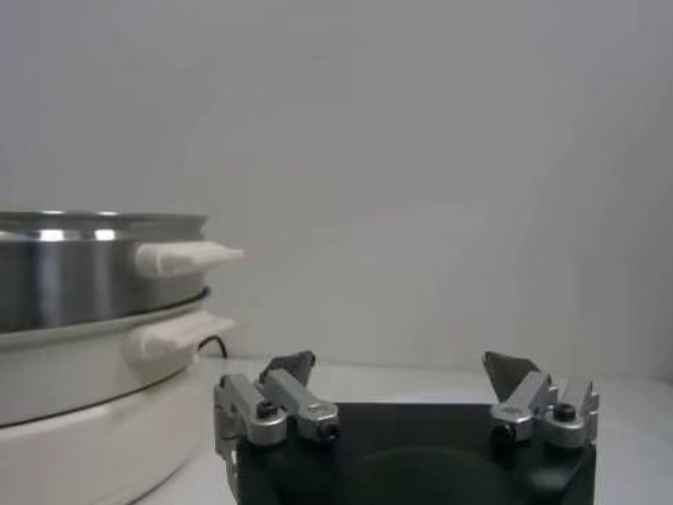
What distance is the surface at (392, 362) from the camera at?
Roughly 68 cm
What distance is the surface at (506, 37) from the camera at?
Roughly 61 cm
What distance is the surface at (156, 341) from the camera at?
Roughly 33 cm
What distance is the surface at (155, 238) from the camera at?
Roughly 34 cm
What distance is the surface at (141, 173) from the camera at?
Roughly 76 cm
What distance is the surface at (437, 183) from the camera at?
Roughly 65 cm
